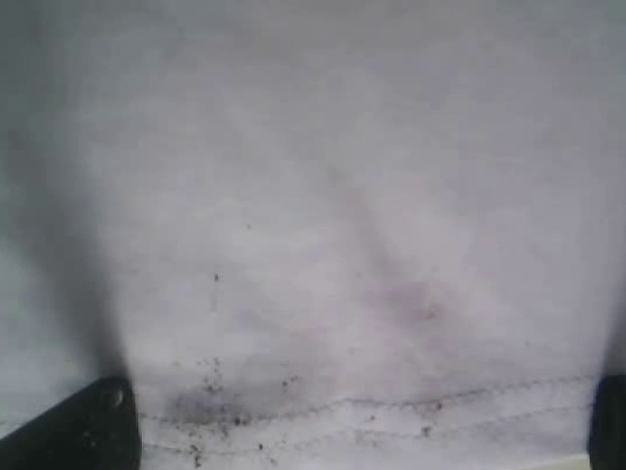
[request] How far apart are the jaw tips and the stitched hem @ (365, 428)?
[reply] approx 5 mm
